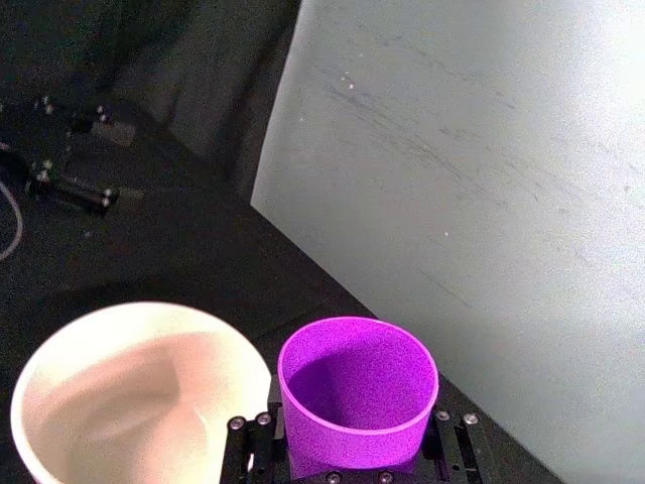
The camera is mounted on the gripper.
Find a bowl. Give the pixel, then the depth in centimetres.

(40, 368), 21 centimeters

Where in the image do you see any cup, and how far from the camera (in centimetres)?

(358, 394), 16 centimeters

